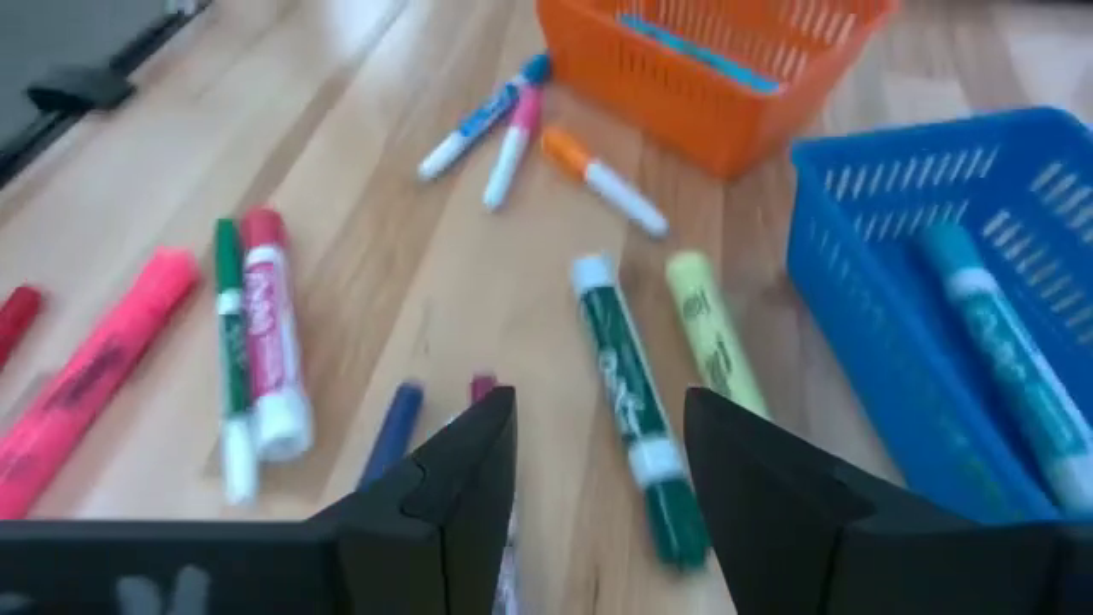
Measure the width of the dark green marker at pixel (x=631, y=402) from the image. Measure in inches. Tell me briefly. Edge to edge, the dark green marker at pixel (x=631, y=402) spans 0.6 in.
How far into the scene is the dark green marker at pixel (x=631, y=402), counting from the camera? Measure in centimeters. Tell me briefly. The dark green marker at pixel (x=631, y=402) sits 19.3 cm from the camera.
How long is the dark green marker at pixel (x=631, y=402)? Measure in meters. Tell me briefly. Lengthwise, the dark green marker at pixel (x=631, y=402) comes in at around 0.119 m.
